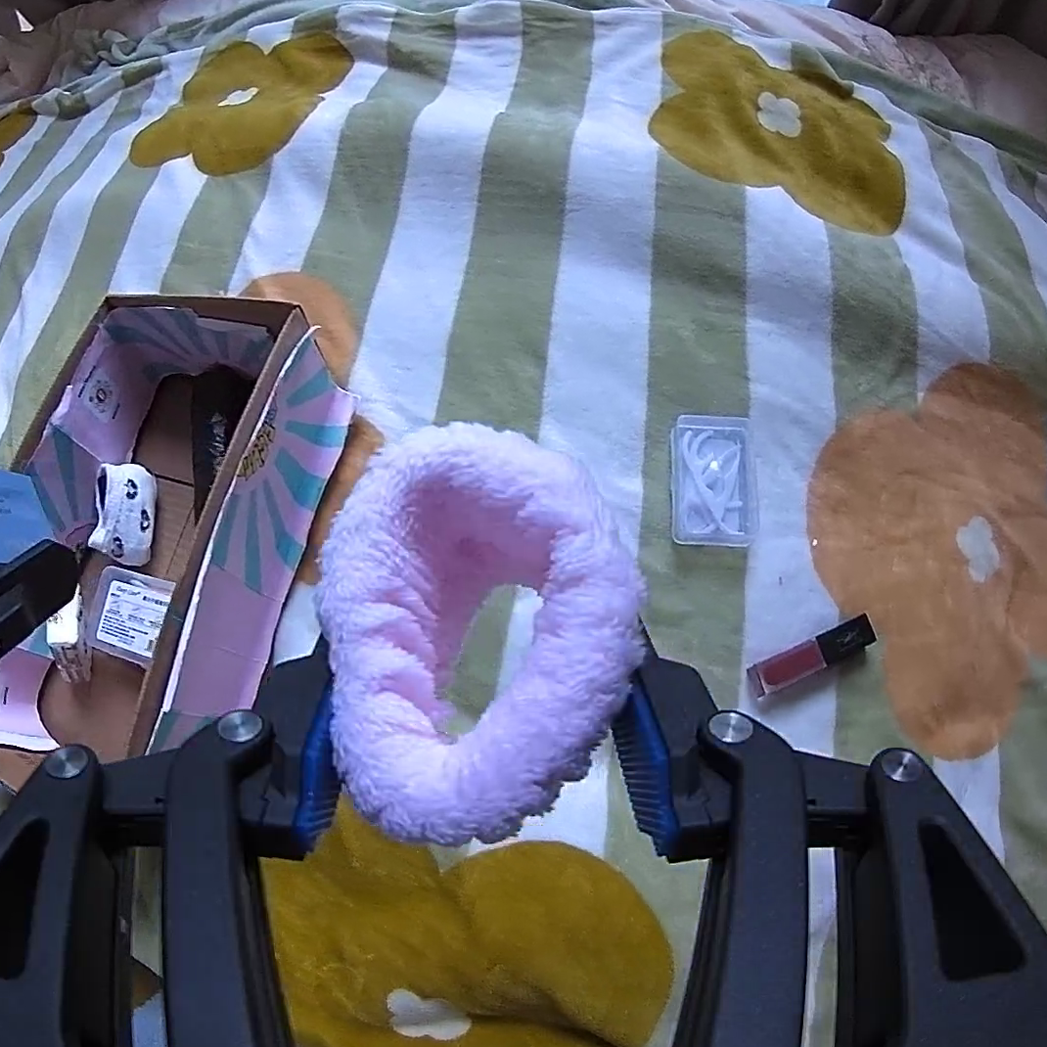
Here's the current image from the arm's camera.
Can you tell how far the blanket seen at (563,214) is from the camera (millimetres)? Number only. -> 426
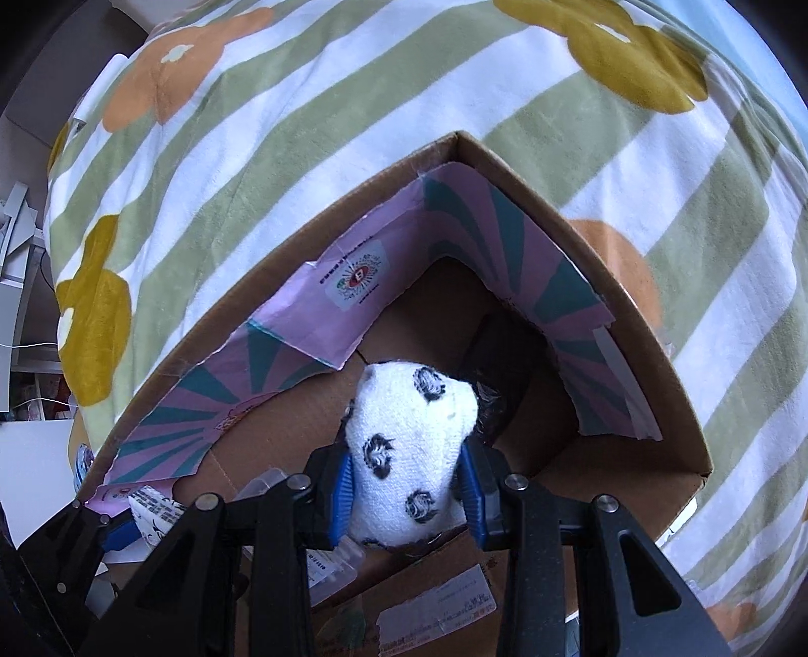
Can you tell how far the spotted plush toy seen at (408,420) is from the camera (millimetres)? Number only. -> 92
